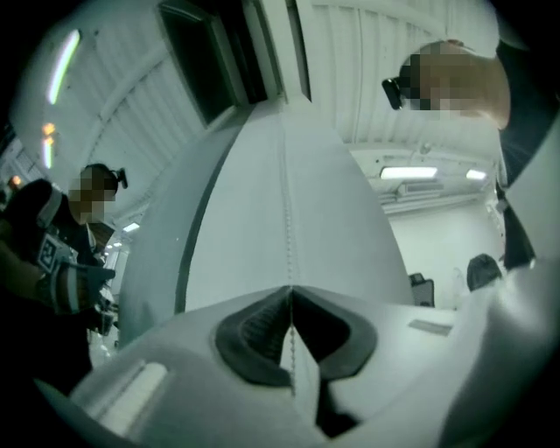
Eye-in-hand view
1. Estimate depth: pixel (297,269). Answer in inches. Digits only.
6.5
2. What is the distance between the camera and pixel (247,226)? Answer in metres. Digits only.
0.217
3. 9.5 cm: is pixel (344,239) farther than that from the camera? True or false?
True
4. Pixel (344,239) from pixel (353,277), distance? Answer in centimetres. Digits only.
5.4
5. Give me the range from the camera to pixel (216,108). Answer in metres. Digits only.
0.619
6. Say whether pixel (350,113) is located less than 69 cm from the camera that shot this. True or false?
False
